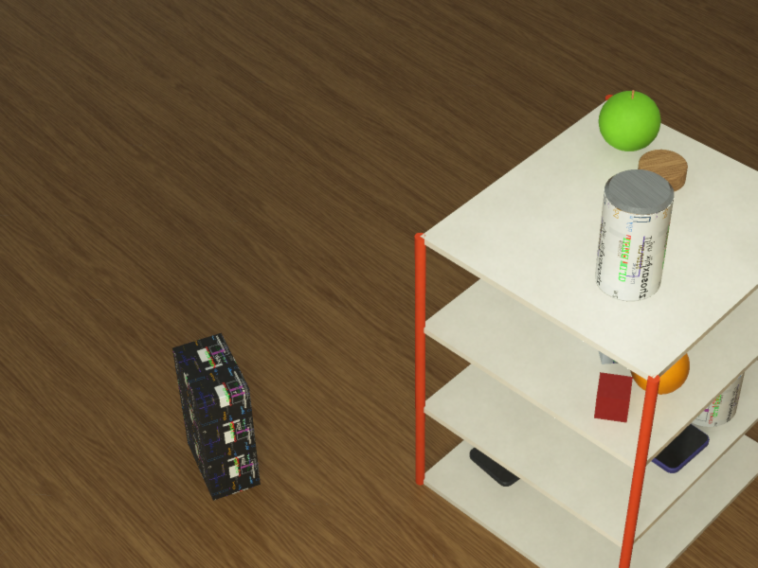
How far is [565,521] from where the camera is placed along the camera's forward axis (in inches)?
70.54

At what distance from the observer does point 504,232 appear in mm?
1573

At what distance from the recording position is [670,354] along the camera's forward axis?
4.729 ft

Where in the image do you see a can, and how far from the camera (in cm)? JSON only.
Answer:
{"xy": [633, 235], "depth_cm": 143.0}

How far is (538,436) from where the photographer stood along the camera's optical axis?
5.627 feet

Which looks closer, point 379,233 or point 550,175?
point 550,175

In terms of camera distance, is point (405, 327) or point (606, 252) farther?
point (405, 327)

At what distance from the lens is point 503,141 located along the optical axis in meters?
2.333

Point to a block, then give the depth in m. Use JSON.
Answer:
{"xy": [613, 397], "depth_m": 1.534}

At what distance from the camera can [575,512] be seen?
1.638 metres

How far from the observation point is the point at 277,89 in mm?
2442

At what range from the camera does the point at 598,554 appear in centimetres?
175.6

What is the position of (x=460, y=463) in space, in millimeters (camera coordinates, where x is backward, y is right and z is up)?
(-1859, 100, -222)

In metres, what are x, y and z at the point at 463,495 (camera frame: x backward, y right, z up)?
(-1.822, 0.103, -0.256)

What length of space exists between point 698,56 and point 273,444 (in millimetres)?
1059

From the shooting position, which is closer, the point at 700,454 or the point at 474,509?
the point at 700,454

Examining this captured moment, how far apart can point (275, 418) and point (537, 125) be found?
715 mm

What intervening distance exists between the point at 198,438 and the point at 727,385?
0.622 meters

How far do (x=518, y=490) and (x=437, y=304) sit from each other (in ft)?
1.133
